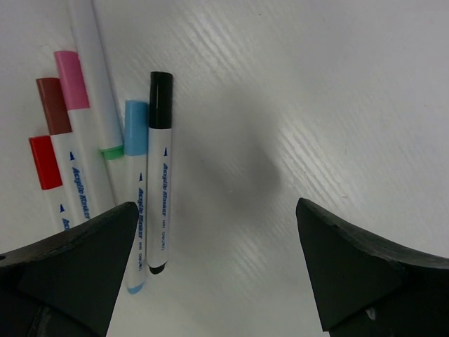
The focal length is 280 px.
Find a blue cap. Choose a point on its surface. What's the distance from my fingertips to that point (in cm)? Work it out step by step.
Where the fingertips would meet: at (216, 206), depth ≈ 14.9 cm
Blue cap: at (136, 110), depth ≈ 15.9 cm
Forward = object depth − fingertip depth = 15.9 − 14.9 = 1.0 cm
Right of the fingertips ≈ -4.6 cm
Down from the fingertips ≈ -5.4 cm
Straight-line distance = √(forward² + right² + down²) = √(1.0² + (-4.6)² + (-5.4)²) = 7.2 cm
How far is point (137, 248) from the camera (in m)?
0.181
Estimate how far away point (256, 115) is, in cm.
16.5
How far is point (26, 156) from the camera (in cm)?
16.8
